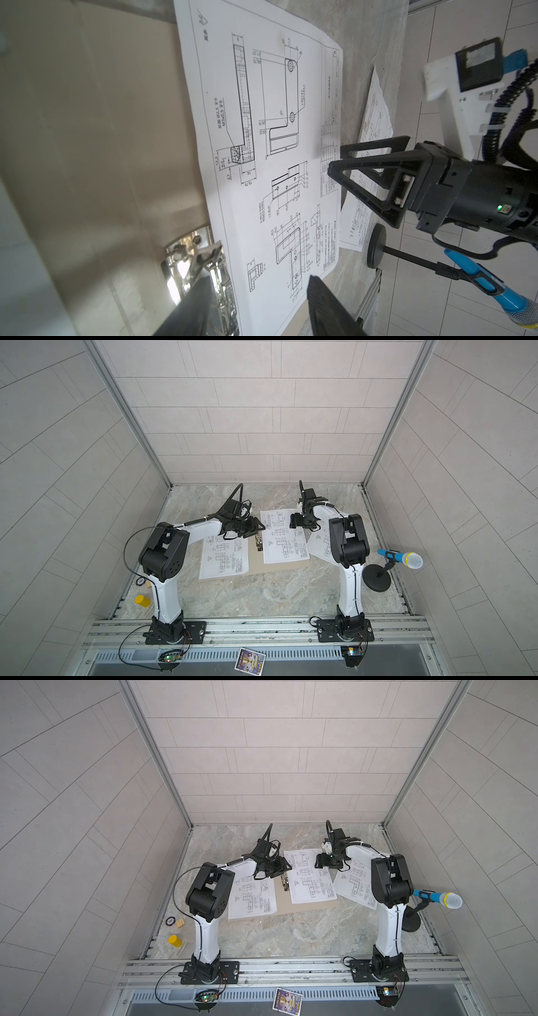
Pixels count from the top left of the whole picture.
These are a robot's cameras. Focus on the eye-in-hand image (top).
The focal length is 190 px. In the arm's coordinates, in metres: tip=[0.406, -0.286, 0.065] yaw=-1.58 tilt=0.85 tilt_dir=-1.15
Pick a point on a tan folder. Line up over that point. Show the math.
Tan folder: at (101, 116)
Going straight down, the gripper lands at: (208, 250)
Offset right in the image: about -0.048 m
Offset up in the image: about 0.078 m
Image right, in the arm's axes = (cos(yaw), sin(yaw)) = (cos(-1.58), sin(-1.58)) = (-0.009, -1.000)
Image up, in the arm's axes = (-sin(yaw), cos(yaw)) = (1.000, -0.009)
Move = offset right * image right + offset up * image up = -0.048 * (-0.009, -1.000) + 0.078 * (1.000, -0.009) = (0.078, 0.047) m
New position = tip + move = (0.406, -0.286) + (0.078, 0.047) = (0.484, -0.239) m
Length of the move = sqrt(0.078^2 + 0.047^2) = 0.091 m
Lined up to begin with (within 0.02 m)? 0.091 >= 0.02, so no
